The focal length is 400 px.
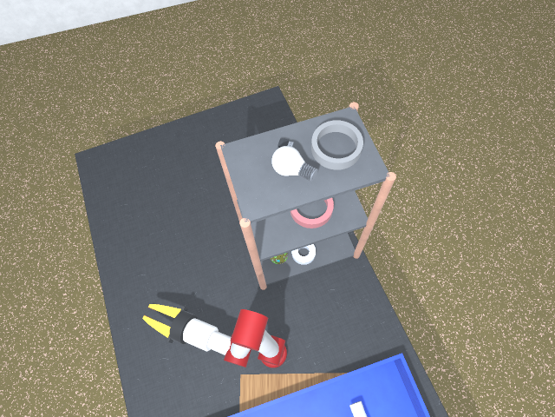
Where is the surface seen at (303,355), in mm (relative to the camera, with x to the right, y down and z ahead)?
(67, 383, 1042)

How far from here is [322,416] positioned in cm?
97.8

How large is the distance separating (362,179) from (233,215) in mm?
569

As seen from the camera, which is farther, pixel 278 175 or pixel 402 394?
pixel 402 394

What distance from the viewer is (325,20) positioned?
257.2cm

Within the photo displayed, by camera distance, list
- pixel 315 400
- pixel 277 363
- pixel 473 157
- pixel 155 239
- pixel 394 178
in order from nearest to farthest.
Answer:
pixel 394 178, pixel 277 363, pixel 315 400, pixel 155 239, pixel 473 157

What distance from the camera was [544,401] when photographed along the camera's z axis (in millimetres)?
1609

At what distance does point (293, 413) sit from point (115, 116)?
1.940 meters

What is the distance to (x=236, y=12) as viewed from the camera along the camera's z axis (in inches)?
103.74

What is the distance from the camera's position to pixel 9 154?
7.302ft

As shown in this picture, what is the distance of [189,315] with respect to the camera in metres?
0.946

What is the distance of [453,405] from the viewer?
1.617 meters

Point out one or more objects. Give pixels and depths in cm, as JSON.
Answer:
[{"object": "bulb", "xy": [291, 163], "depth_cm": 70.2}]

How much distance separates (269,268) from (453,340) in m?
1.055

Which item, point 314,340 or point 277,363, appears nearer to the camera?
point 277,363

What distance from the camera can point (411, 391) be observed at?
3.138 feet

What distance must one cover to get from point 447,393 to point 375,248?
2.187 ft

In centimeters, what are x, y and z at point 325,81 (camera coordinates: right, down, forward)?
(28.4, -75.0, 235.8)
